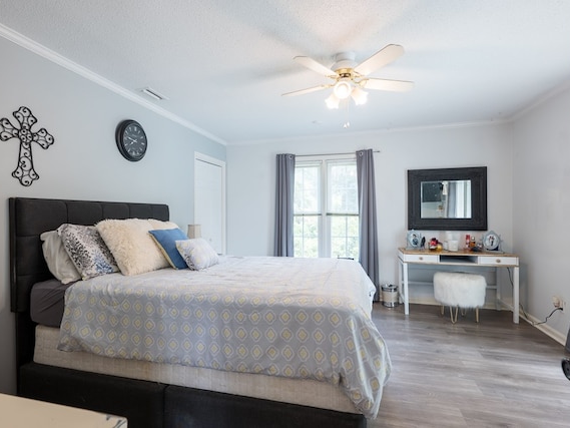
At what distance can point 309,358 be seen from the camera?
4.95 feet

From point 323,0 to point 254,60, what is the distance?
2.64ft

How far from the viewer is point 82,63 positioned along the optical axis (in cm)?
242

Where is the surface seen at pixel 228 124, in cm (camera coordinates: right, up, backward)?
(-78, 124, -415)

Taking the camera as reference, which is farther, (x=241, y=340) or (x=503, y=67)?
(x=503, y=67)

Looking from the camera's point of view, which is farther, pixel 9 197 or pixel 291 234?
pixel 291 234

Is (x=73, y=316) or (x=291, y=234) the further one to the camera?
(x=291, y=234)

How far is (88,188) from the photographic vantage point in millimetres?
2555

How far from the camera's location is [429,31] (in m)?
2.08

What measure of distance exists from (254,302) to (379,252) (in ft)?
10.9

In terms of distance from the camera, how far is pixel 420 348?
290cm

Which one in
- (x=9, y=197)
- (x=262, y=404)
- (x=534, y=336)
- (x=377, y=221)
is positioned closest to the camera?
(x=262, y=404)

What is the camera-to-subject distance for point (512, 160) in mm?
4152

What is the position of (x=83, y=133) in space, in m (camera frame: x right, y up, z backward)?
(-1.72, 0.68, -2.51)

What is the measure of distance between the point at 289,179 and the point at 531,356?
348cm

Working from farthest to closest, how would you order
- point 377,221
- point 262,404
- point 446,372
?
point 377,221 → point 446,372 → point 262,404

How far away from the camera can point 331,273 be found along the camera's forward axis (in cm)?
228

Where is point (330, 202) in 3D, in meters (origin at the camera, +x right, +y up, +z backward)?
(0.71, 0.18, -4.81)

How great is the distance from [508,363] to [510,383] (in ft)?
1.25

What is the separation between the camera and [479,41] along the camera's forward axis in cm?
222

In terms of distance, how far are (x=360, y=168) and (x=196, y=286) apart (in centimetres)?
340

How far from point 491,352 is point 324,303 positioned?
226cm

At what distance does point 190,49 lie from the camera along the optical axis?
2.24 meters
